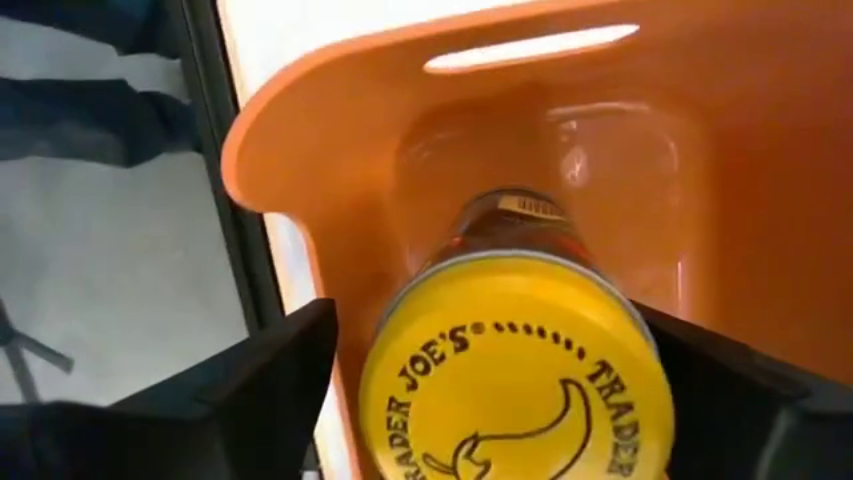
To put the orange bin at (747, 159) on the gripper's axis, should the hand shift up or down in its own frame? up
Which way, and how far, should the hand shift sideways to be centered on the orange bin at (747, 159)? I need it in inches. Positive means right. 3.4
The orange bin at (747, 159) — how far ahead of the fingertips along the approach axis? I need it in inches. 1.4
